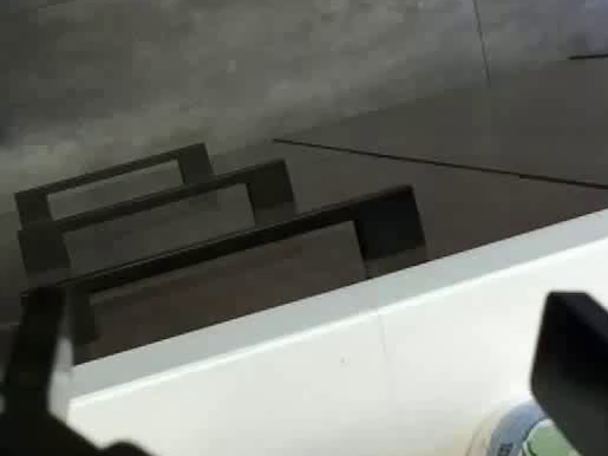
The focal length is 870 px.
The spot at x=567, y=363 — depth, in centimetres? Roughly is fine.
16 cm

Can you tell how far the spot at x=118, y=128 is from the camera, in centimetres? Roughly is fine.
115 cm

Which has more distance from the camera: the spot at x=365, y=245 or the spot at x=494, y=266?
The spot at x=365, y=245

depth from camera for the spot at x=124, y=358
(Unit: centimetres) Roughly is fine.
36 cm

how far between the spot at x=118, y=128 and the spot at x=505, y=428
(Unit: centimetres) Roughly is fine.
87 cm

